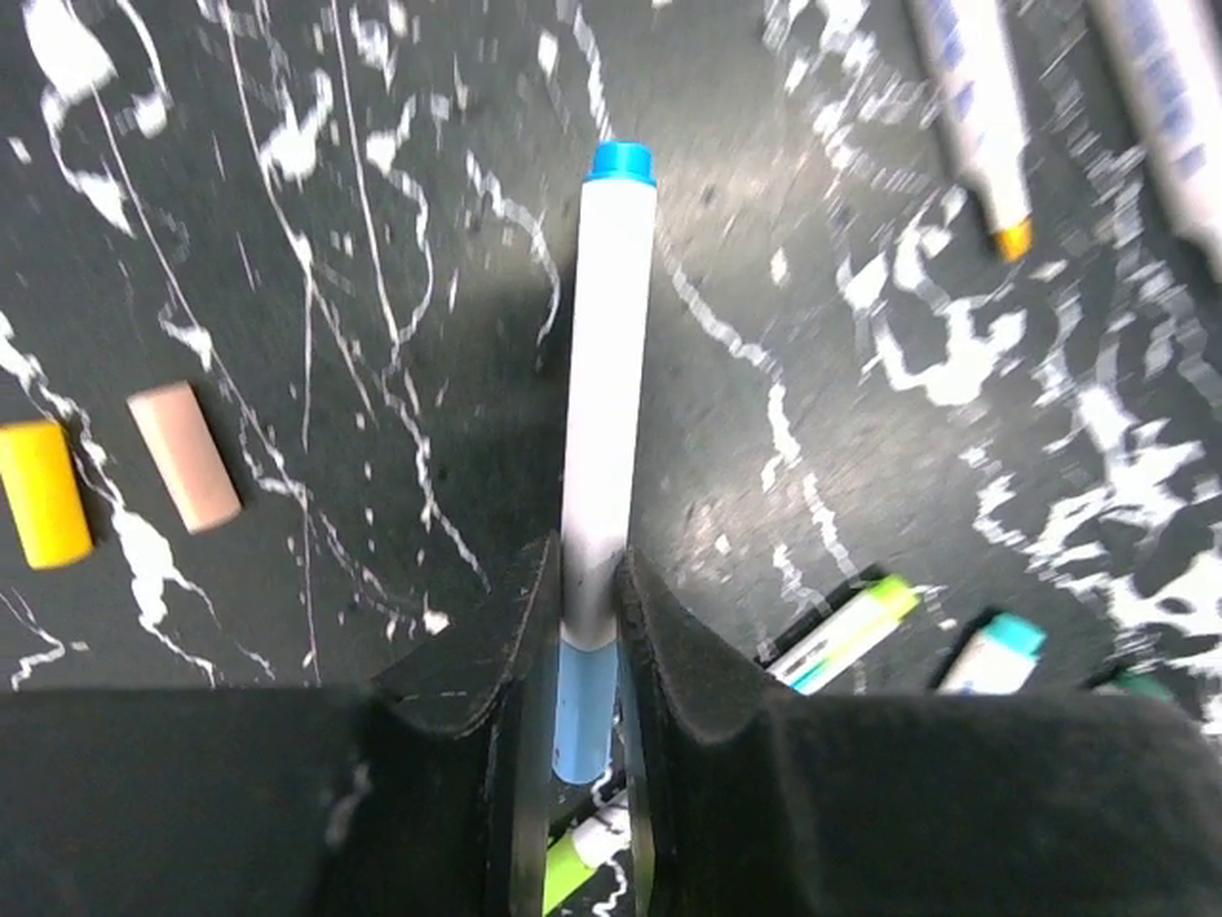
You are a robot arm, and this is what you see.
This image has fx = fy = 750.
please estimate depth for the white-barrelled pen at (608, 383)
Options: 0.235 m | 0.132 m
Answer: 0.132 m
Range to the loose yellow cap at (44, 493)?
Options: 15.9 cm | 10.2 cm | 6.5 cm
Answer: 15.9 cm
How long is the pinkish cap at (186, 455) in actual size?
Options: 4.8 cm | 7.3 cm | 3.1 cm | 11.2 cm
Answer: 3.1 cm
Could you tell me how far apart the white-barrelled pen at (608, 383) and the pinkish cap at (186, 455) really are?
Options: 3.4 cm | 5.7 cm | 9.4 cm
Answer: 9.4 cm
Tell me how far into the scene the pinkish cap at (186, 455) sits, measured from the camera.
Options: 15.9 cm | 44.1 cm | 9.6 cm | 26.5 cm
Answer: 15.9 cm
